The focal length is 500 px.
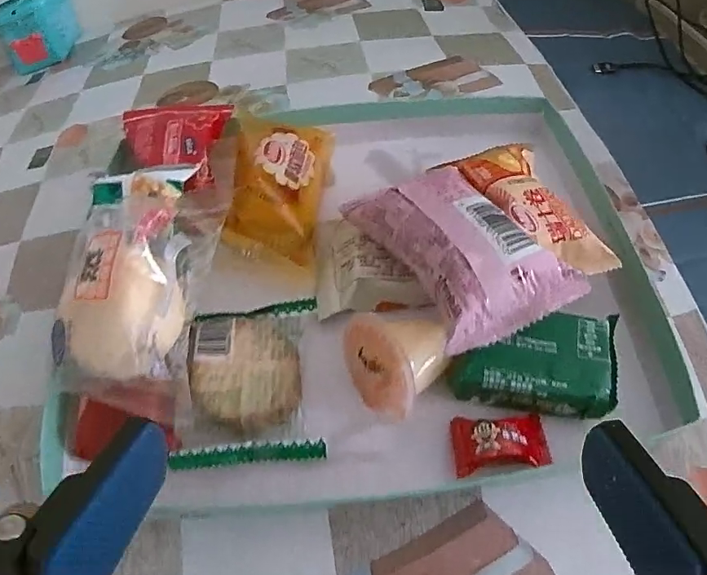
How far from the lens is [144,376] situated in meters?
0.19

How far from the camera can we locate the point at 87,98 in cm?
39.4

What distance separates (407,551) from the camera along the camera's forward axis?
0.619 ft

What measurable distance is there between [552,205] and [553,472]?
0.425ft

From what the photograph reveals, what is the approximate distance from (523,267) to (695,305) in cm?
14.7

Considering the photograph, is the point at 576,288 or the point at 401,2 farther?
the point at 401,2

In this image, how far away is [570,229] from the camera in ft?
0.75

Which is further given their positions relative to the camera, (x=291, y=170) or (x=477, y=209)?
(x=291, y=170)

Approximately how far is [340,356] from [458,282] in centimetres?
7.8

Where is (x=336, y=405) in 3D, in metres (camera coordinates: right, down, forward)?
(-0.008, 0.054, 0.227)

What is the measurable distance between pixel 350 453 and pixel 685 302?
20.8 cm

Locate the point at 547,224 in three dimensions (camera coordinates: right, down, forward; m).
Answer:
(0.094, -0.030, 0.228)

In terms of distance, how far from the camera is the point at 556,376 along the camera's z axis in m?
0.20

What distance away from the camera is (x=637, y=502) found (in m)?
0.07

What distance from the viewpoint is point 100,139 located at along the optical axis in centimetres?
35.4

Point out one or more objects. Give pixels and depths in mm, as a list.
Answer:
- round cake (244, 368): 216 mm
- pink pack (459, 253): 192 mm
- green-rimmed tray (622, 243): 244 mm
- green pack (541, 368): 204 mm
- orange pack (280, 189): 246 mm
- small red candy (497, 442): 196 mm

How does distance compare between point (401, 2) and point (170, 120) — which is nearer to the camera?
point (170, 120)

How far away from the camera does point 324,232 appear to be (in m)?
0.26
